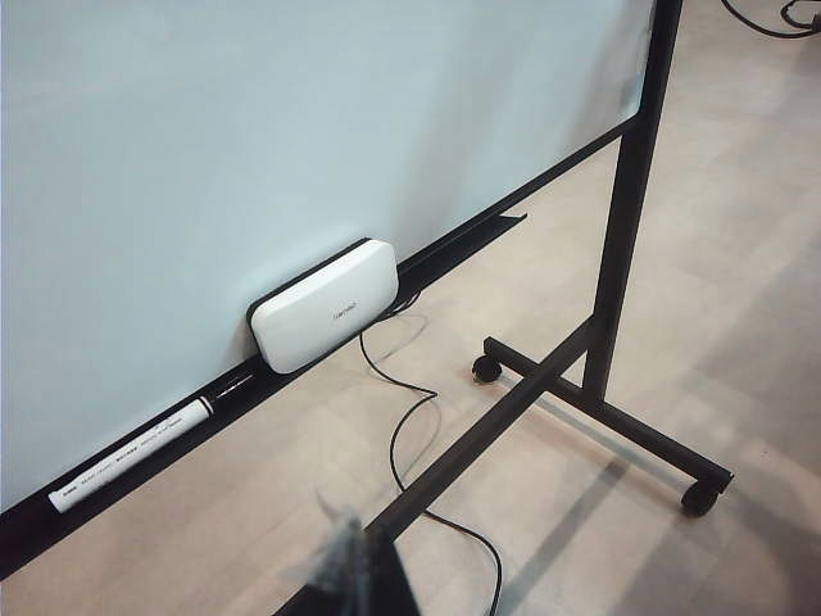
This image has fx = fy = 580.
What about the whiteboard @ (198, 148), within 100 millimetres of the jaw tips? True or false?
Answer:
false
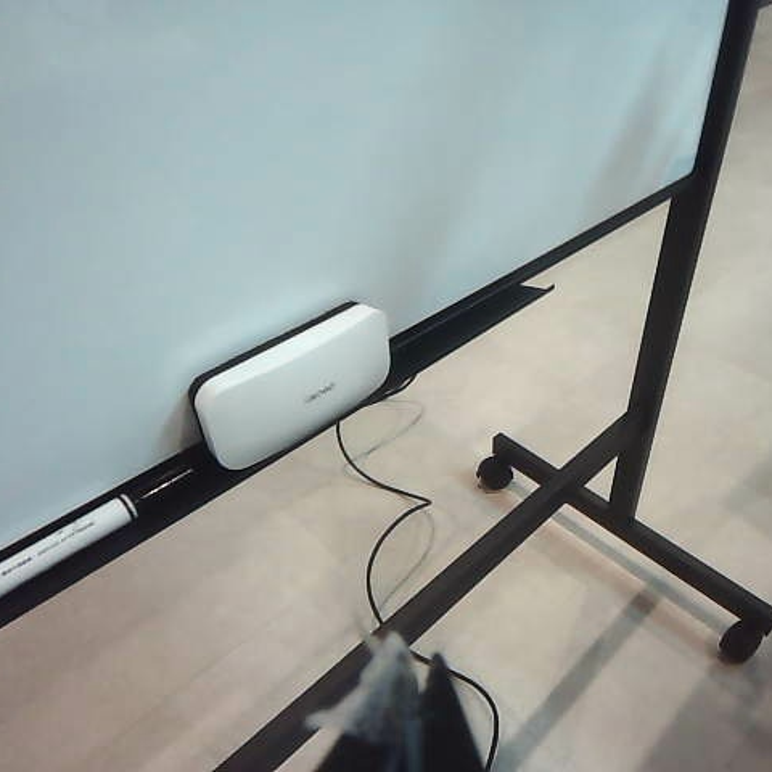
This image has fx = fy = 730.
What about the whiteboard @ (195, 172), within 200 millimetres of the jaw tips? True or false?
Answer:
false
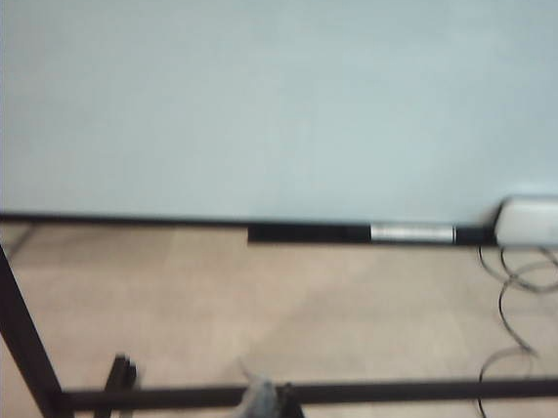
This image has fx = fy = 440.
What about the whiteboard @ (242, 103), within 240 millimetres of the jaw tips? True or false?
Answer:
false
